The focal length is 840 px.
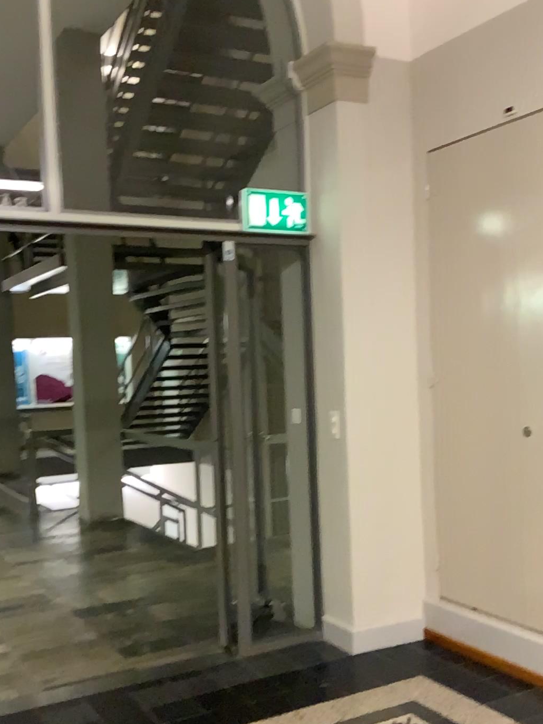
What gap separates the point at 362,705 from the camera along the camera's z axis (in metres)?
3.54

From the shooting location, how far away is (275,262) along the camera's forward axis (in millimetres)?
4708

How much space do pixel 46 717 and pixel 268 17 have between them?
12.1 feet

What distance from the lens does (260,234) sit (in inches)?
167

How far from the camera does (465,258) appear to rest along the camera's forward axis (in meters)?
4.05

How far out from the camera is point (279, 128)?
15.3 feet

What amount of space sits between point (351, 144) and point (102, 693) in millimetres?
2870

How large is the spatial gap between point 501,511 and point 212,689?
1.56m

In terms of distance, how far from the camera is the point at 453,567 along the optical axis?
4.19 metres

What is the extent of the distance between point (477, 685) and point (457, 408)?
1.30 m

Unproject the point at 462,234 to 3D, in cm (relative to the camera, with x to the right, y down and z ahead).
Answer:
(92, -61, 407)

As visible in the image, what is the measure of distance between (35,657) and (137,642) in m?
0.54

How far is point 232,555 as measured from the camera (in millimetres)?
4273

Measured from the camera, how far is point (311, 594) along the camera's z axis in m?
4.59

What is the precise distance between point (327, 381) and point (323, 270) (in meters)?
0.56

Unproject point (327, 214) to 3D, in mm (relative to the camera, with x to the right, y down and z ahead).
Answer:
(280, -734, 4239)

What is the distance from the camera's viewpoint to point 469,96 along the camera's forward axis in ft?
13.2

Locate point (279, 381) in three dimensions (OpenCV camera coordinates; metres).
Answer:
(0.05, 0.11, 4.66)
